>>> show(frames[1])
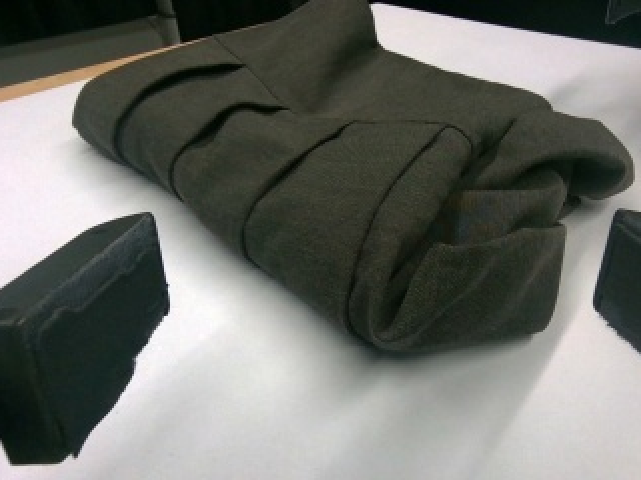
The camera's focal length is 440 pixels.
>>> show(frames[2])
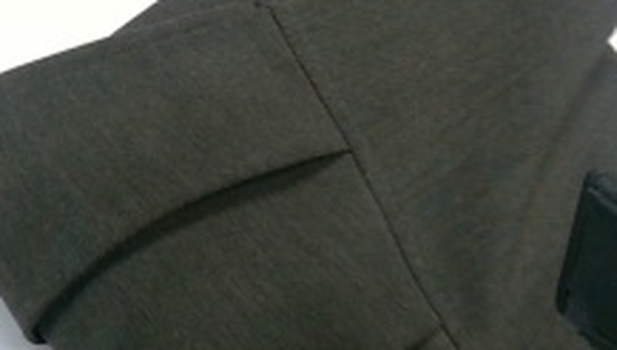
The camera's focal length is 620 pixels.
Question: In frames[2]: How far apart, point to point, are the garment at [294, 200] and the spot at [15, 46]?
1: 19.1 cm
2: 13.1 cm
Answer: 2: 13.1 cm

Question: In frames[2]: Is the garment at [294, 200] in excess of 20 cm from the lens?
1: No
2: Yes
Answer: 1: No

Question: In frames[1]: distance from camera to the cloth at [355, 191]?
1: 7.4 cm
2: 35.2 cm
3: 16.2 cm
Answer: 3: 16.2 cm

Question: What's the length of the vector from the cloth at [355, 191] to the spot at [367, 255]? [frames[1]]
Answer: 2.8 cm.

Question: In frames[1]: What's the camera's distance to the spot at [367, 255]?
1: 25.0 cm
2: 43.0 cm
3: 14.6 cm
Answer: 3: 14.6 cm

